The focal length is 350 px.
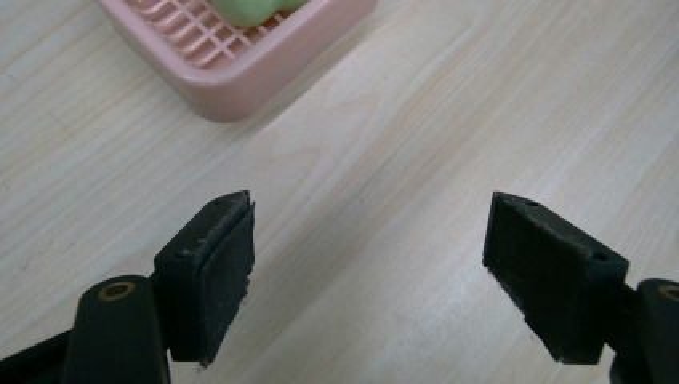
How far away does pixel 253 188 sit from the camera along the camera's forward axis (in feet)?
0.533

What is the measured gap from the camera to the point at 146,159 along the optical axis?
0.161 meters

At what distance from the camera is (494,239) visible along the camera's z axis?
0.094m

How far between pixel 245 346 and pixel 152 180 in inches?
3.38

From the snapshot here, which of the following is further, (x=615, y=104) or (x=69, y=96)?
(x=615, y=104)

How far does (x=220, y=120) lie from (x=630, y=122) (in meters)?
0.216

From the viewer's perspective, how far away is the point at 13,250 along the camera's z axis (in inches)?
5.86

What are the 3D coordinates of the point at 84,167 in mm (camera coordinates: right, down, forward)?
(-117, -11, 157)

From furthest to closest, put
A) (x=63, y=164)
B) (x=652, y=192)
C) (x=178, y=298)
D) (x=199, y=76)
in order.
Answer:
(x=652, y=192)
(x=63, y=164)
(x=199, y=76)
(x=178, y=298)

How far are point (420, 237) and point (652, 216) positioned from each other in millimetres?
125

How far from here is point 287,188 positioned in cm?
16.4

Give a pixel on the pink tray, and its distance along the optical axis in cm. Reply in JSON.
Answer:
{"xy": [242, 68], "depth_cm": 13.9}

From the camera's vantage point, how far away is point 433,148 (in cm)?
17.4

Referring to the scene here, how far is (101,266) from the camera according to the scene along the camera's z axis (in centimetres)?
15.0

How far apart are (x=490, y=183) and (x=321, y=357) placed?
11.6 centimetres

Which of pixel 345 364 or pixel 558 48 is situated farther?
pixel 558 48

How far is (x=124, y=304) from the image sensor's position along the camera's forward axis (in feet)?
0.202

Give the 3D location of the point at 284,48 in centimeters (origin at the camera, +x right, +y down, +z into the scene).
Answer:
(-2.4, -6.1, 14.7)
